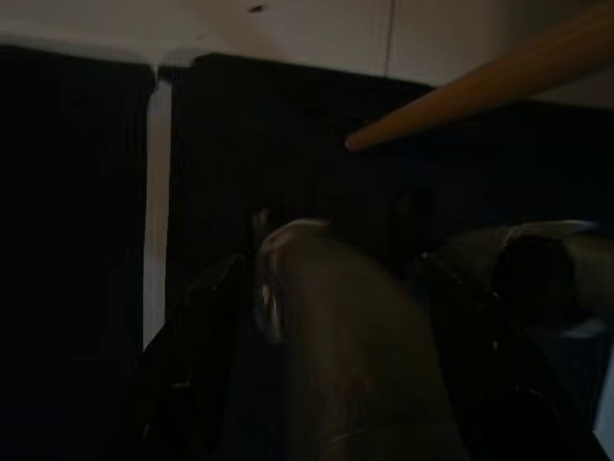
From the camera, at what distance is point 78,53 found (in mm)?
546

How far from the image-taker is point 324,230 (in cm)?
28.6

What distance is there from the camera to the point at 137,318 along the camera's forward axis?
0.619 meters

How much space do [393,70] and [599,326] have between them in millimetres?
481

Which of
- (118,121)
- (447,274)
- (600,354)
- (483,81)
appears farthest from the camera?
(600,354)

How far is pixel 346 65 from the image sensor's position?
0.613 m

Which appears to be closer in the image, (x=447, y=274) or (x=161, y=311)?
(x=447, y=274)

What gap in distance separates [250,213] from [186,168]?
0.120 meters

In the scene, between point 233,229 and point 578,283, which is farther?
point 233,229

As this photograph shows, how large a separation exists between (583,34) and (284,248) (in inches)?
8.25

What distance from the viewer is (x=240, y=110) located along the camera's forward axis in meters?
0.597

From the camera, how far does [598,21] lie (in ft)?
0.647

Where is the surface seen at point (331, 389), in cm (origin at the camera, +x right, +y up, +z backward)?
(0.6, -5.0, -12.1)

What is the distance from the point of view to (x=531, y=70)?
0.234 meters

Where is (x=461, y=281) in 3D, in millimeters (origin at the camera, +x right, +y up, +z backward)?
(35, -12, -90)

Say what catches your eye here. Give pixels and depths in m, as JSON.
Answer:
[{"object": "orange-brown counter leg", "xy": [479, 86], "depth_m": 0.277}]

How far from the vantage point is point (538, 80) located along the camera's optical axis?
236 mm

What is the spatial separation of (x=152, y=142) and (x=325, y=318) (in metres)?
0.519
